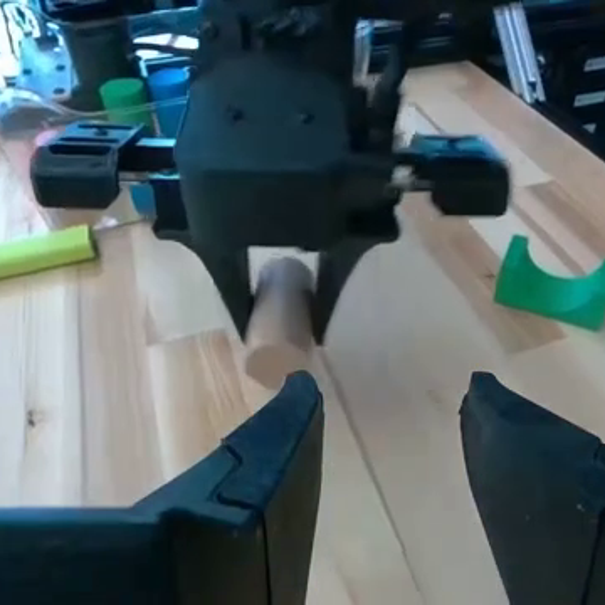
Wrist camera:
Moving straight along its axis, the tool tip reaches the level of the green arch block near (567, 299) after 0.194 metres.
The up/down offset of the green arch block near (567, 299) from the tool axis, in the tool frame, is 0.045 metres down.
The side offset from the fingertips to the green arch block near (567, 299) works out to 0.118 metres right.
